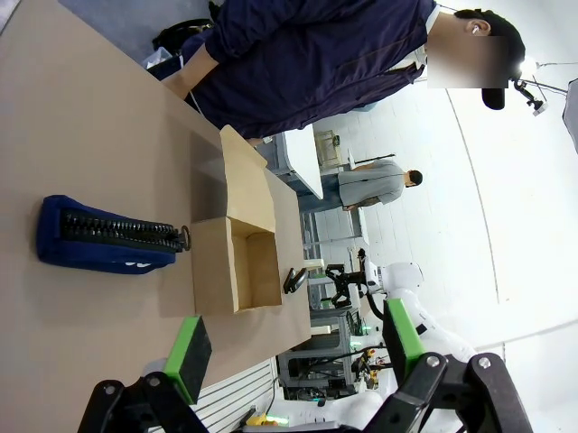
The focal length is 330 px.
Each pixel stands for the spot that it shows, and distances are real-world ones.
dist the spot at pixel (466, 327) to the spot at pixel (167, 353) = 421 centimetres
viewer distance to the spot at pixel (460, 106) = 415 centimetres
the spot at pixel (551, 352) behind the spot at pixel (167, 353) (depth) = 254 centimetres
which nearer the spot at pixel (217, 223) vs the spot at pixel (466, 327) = The spot at pixel (217, 223)
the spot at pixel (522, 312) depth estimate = 335 centimetres
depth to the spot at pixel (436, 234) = 406 centimetres
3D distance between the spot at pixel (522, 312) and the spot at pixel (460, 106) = 301 centimetres
